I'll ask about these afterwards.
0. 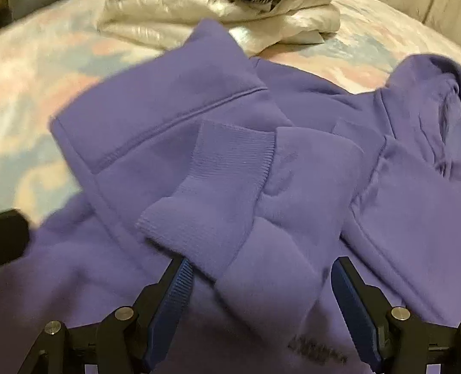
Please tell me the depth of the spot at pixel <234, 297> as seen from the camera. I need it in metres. 0.120 metres
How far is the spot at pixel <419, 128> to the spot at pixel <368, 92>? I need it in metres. 0.077 metres
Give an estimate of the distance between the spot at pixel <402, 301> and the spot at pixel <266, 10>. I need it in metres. 0.320 metres
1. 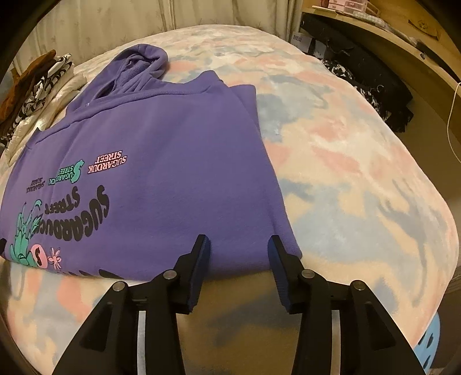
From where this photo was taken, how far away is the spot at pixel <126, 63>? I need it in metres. 0.302 metres
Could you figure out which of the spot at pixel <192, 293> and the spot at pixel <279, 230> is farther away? the spot at pixel <279, 230>
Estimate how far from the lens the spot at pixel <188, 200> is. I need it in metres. 0.135 metres
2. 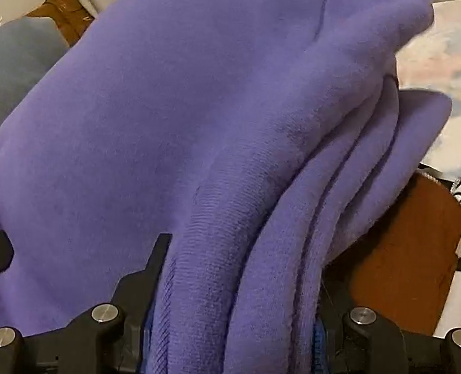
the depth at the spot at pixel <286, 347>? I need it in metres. 0.074 metres
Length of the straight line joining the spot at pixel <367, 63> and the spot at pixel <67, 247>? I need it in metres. 0.127 metres
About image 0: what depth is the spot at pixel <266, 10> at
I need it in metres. 0.254 metres
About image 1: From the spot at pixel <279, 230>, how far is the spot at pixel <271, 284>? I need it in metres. 0.042 metres
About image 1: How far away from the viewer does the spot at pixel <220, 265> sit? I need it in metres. 0.114 metres
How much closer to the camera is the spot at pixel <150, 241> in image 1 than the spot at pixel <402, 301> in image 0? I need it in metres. 0.033 metres
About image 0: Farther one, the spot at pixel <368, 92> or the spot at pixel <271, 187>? the spot at pixel <368, 92>
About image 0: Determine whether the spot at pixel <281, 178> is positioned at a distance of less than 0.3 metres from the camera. yes
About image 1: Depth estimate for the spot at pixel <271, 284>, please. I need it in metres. 0.117 metres
